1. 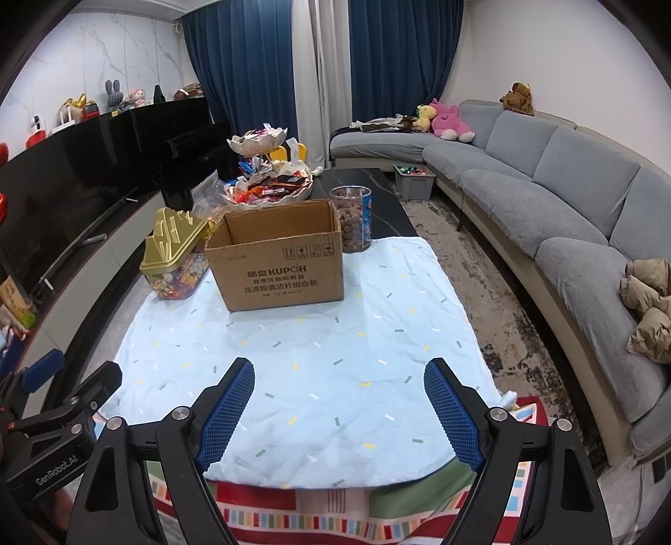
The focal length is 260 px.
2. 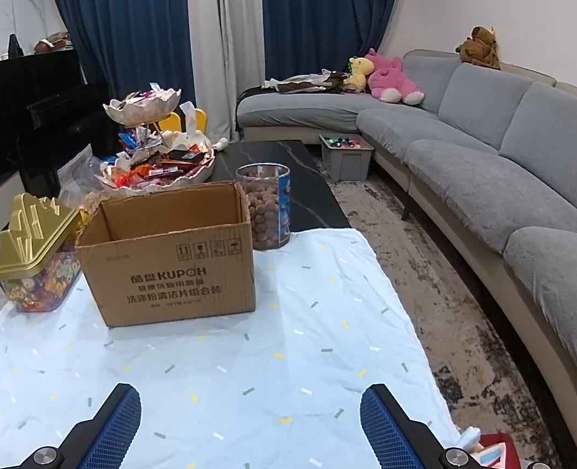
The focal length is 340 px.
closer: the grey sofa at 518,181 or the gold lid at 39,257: the gold lid
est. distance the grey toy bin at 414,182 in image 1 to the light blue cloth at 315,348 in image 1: 66 inches
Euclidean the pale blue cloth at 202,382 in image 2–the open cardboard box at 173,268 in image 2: 6 inches
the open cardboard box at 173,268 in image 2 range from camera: 16 inches
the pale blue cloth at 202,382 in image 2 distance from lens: 15 inches
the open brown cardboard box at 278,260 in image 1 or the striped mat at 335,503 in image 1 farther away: the open brown cardboard box
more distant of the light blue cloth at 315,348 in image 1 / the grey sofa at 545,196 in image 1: the grey sofa
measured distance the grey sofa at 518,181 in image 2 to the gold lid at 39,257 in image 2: 56 inches
